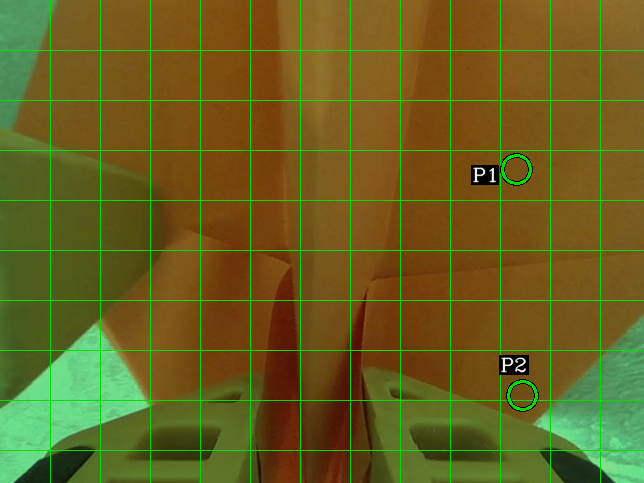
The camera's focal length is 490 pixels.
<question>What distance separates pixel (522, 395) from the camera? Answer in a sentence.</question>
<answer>The distance between the lens and pixel (522, 395) is 10.3 centimeters.</answer>
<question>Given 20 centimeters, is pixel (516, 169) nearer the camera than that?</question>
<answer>yep</answer>
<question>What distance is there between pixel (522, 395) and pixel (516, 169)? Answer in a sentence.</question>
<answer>The vector from pixel (522, 395) to pixel (516, 169) has a length of 4.7 centimeters.</answer>
